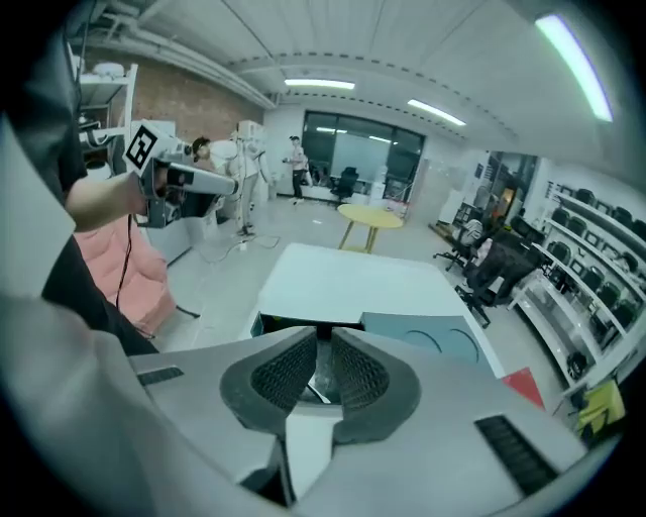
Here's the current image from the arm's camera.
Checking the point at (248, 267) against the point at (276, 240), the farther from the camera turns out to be the point at (276, 240).
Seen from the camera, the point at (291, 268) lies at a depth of 44 centimeters.
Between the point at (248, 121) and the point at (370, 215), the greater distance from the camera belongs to the point at (248, 121).
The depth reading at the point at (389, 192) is 435 centimeters.
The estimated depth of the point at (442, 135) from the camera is 306 centimeters.
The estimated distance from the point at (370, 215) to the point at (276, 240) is 144 centimeters.
